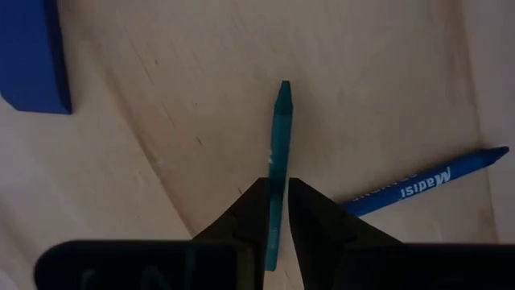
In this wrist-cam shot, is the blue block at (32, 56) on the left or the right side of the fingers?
Going by the photo, left.

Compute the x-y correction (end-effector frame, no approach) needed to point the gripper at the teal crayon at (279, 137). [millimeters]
About 2 mm left and 23 mm up.

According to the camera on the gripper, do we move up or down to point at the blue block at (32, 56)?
Shift up.

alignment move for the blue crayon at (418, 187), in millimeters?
I'd say 59 mm right and 1 mm up.

